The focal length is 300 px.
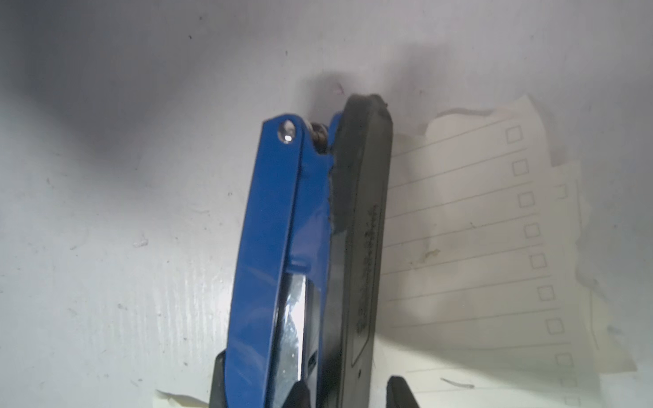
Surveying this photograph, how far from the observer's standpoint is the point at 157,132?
128 mm

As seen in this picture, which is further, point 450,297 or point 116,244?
point 116,244

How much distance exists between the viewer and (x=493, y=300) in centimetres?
11.3

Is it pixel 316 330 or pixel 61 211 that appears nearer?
pixel 316 330

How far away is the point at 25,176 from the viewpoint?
14.3cm

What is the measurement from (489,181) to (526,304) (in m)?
0.05

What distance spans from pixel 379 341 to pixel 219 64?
0.12 m

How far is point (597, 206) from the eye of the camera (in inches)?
4.07

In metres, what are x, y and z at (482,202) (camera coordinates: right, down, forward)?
(0.057, 0.000, 0.109)

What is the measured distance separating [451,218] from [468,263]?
1.8 cm

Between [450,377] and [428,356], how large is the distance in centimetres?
1.2

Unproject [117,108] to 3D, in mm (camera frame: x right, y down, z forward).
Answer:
(-90, -38, 130)

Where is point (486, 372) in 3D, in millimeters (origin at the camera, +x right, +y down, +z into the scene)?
(64, 63, 117)

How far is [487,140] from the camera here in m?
0.11

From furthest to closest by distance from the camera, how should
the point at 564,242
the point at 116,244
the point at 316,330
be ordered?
the point at 116,244 → the point at 564,242 → the point at 316,330

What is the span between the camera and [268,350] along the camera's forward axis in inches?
3.38

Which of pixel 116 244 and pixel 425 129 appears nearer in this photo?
pixel 425 129

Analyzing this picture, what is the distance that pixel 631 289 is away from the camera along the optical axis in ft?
0.34

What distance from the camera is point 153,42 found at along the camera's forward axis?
124 mm

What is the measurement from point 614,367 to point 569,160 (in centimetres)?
7.5

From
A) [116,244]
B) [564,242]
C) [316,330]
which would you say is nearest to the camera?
[316,330]

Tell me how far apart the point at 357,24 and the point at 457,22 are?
3.4cm

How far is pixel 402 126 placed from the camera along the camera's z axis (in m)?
0.11
